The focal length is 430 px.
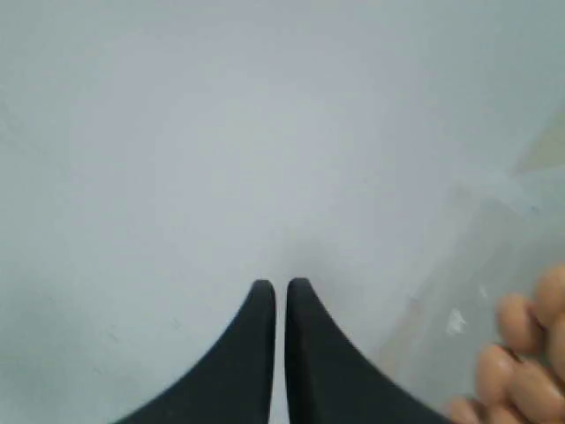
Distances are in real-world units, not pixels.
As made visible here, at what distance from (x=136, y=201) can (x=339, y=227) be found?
0.876ft

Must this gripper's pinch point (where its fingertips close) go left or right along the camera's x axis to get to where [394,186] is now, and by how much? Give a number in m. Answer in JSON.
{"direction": "right", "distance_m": 0.150}

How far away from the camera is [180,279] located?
565mm

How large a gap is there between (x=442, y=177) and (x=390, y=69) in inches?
6.29

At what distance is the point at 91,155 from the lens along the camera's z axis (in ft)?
1.860

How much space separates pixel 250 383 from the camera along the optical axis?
7.2cm

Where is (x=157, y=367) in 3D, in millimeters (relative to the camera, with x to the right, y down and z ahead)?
(-158, 222, 559)

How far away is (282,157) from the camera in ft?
1.880

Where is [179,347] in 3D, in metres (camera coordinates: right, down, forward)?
(-0.130, 0.196, 0.560)

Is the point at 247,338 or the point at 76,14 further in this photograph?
the point at 76,14

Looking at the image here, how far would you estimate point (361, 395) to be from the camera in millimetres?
68

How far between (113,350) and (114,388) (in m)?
0.048

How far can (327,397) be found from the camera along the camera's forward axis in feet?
0.220

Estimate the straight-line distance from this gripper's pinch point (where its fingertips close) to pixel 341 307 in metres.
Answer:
0.461

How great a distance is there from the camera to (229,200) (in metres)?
0.570

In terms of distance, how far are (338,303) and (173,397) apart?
511mm

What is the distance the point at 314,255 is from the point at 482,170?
9.93 inches

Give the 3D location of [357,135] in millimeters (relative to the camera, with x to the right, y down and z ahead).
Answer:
(101, -78, 578)

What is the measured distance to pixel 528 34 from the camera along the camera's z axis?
1.851 ft

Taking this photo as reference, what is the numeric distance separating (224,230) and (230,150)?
0.105 m

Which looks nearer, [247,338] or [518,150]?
[247,338]

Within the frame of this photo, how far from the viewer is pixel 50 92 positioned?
55.7cm

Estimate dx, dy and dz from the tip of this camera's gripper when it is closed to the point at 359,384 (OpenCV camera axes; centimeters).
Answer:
(1.4, 0.0, -4.8)

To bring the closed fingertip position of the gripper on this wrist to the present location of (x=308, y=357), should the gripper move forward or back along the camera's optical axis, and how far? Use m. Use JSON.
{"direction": "back", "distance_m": 0.038}
